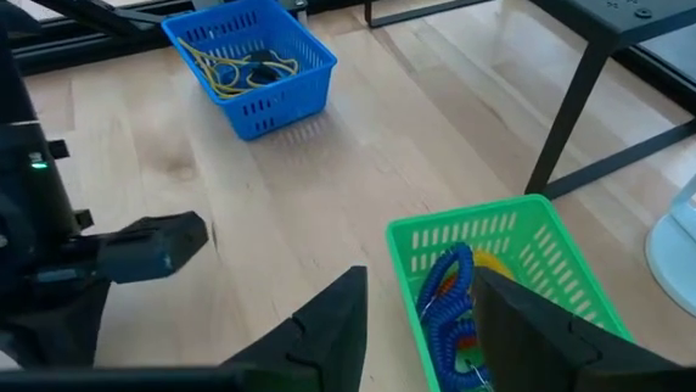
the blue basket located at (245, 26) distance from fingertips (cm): 42.4
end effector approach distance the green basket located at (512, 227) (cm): 16.4
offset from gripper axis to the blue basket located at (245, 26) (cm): 16.6 to the left and 9.9 up
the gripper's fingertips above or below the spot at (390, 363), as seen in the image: above
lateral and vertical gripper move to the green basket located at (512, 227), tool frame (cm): 7.7 to the right and 4.9 down
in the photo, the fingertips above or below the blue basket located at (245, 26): below
